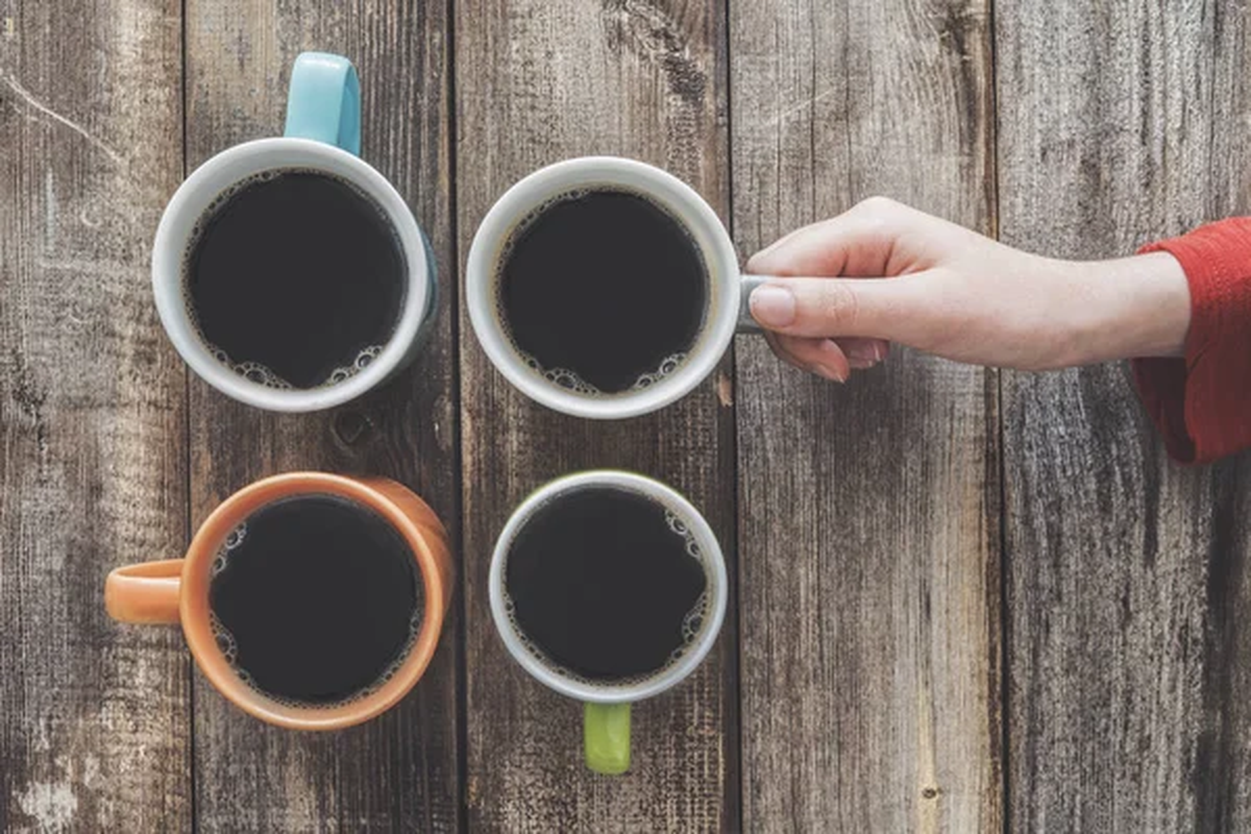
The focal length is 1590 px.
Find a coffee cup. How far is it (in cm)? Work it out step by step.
Pixel: (295, 257)
Endpoints: (278, 407), (315, 53)
Size in the image = sqrt((315 - 278)**2 + (407 - 53)**2) = 356 px
Physical size ~ 11.9 cm
Distance from the camera = focal length * physical size / size in the image = 1590 * 11.9 / 356 = 53.1 cm
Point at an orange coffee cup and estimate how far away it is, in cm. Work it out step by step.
Pixel: (197, 568)
Endpoints: (109, 609), (451, 576)
Size in the image = sqrt((451 - 109)**2 + (609 - 576)**2) = 344 px
Physical size ~ 11.3 cm
Distance from the camera = focal length * physical size / size in the image = 1590 * 11.3 / 344 = 52.2 cm
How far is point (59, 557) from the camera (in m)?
0.58
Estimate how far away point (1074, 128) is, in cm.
57.6
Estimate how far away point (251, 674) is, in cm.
53.6
